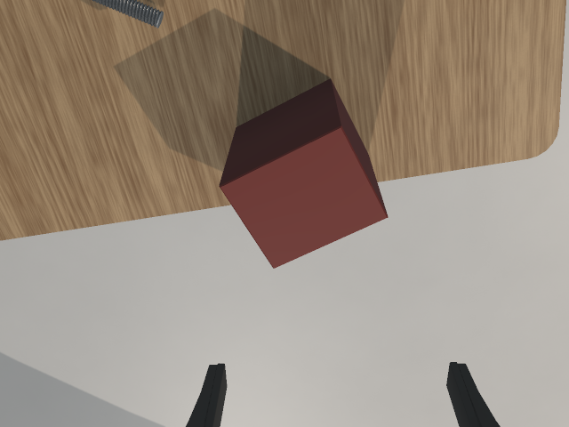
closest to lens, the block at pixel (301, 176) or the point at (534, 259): The block at pixel (301, 176).
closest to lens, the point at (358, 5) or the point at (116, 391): The point at (358, 5).
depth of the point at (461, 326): 13.1 in.
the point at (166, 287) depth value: 12.7 in.
